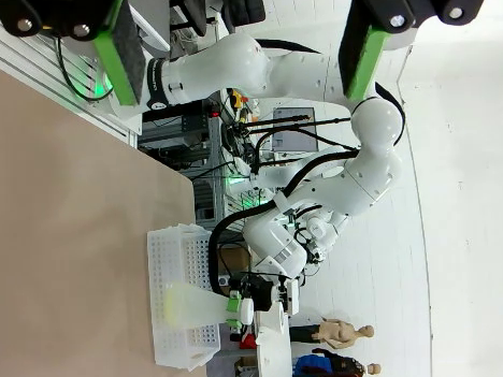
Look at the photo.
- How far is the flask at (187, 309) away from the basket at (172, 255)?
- Roughly 0.4 feet
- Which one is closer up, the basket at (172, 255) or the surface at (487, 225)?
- The basket at (172, 255)
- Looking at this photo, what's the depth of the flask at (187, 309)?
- Roughly 2.4 feet
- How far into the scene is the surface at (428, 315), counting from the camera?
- Roughly 13.8 feet
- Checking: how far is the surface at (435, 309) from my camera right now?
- Roughly 13.8 feet
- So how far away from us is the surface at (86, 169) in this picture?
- Roughly 1.9 feet
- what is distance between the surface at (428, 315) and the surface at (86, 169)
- Roughly 15.2 feet
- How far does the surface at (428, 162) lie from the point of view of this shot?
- Roughly 14.8 feet
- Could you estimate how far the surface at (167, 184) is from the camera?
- Roughly 2.9 feet
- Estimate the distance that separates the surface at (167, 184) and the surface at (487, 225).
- Roughly 14.9 feet
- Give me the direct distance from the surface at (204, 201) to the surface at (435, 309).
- Roughly 11.6 feet
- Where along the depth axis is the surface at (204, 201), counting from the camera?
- Roughly 6.9 feet
